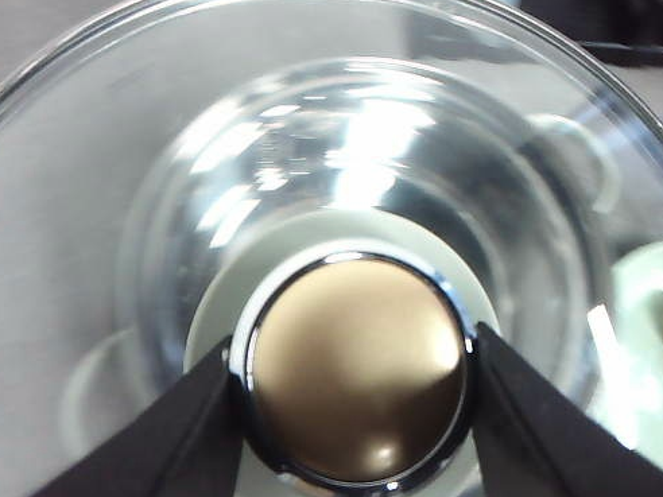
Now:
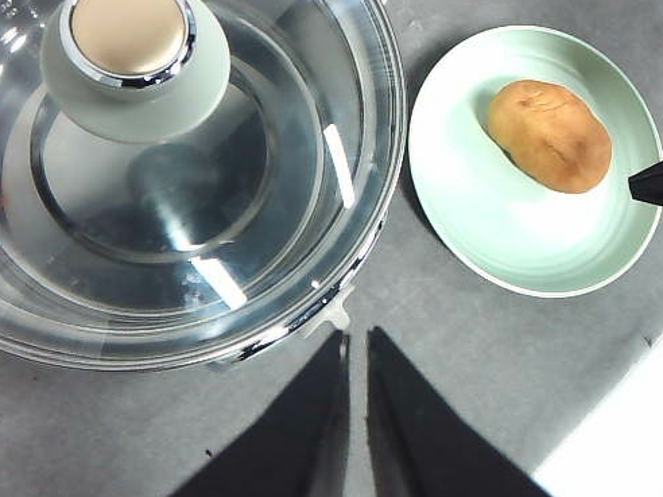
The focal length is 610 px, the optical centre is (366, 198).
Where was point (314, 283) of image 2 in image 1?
hidden
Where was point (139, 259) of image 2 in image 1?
hidden
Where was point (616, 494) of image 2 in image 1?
out of view
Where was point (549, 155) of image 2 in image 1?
out of view
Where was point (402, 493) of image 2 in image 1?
on the gripper
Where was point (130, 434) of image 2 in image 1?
out of view
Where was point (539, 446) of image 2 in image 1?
out of view
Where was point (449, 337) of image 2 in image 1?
out of view
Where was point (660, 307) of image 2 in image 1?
out of view
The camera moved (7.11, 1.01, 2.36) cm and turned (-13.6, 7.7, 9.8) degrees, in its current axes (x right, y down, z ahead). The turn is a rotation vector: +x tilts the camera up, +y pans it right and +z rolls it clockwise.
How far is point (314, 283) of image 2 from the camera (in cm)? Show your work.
In image 1: hidden, so can't triangulate
Depth by eye ≈ 28.1 cm
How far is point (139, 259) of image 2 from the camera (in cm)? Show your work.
In image 1: hidden, so can't triangulate
Depth by eye ≈ 35.2 cm
